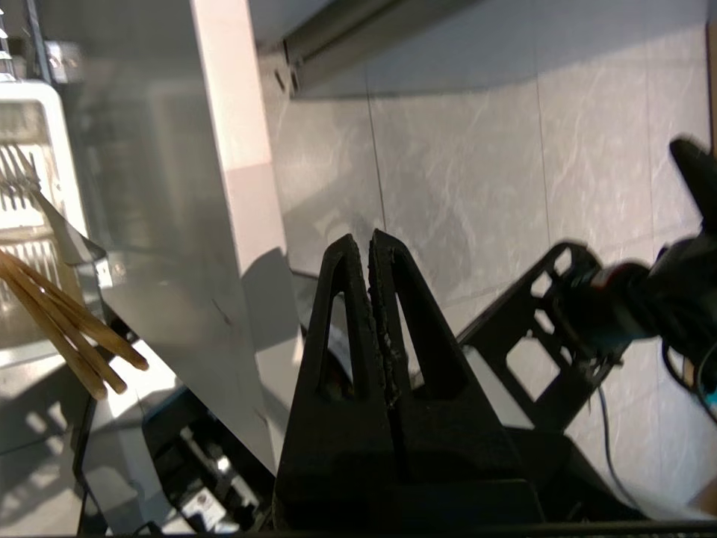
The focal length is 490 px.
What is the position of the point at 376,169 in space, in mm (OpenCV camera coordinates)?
(40, -230, 1135)

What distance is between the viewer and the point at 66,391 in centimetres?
76.4

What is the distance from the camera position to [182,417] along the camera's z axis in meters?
0.669

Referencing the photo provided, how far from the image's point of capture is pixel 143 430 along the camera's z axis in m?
0.646

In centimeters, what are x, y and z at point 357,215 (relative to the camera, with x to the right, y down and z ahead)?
(-0.5, -12.2, 111.6)

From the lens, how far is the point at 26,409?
29.07 inches

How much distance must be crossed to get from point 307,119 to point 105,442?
0.701 m

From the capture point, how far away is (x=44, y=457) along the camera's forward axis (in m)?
0.754

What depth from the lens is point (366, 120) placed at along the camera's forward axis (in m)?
1.105

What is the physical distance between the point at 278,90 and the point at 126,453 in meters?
0.709

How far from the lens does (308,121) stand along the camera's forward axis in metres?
1.002

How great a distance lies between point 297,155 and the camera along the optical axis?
3.280 ft

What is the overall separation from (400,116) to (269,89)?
34.6 cm

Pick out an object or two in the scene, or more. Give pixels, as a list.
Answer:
- fork [35,197]
- chopsticks [65,329]
- white utensil caddy [1,224]
